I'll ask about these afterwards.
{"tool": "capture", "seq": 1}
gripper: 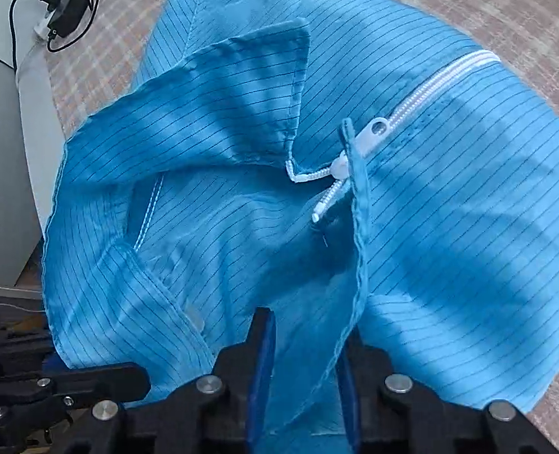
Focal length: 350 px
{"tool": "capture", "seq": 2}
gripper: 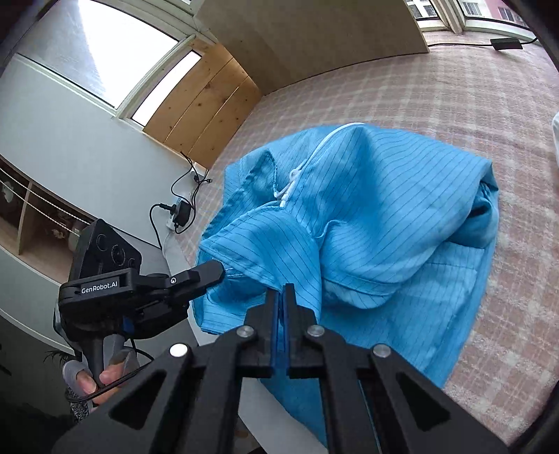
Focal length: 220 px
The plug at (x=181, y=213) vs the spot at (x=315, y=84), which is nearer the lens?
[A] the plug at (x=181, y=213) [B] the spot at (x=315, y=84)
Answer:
B
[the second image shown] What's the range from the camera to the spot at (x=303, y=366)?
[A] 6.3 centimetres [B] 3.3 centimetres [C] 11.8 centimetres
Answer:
A
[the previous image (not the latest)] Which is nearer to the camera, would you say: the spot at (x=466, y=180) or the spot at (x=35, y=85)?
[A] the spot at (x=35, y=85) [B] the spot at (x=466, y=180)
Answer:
B
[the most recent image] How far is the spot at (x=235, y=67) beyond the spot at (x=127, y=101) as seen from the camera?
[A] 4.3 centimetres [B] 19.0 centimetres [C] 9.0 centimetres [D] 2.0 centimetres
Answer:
C
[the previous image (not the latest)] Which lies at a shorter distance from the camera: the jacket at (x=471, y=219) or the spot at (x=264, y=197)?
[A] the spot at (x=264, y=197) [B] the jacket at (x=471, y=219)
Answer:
B
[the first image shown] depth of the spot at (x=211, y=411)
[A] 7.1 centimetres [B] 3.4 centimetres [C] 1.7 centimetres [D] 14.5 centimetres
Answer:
A
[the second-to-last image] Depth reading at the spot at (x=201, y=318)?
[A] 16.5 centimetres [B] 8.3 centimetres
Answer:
A
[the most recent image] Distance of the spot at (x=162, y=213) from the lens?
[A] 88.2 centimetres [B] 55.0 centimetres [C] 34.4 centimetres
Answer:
B
